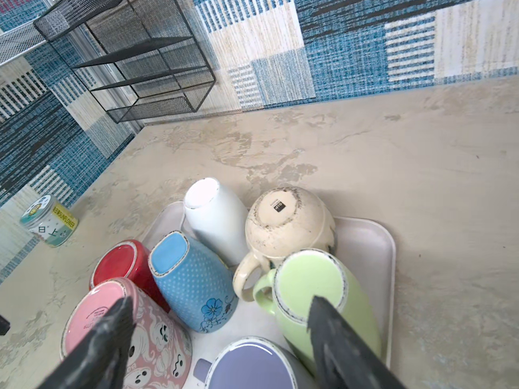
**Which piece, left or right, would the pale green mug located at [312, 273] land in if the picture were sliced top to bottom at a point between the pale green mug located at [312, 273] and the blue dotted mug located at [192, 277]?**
right

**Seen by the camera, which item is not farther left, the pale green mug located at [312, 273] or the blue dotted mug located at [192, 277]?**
the pale green mug

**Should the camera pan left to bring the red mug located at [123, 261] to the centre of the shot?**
yes

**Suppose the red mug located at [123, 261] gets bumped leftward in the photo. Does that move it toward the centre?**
no

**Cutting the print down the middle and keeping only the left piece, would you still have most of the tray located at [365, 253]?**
no

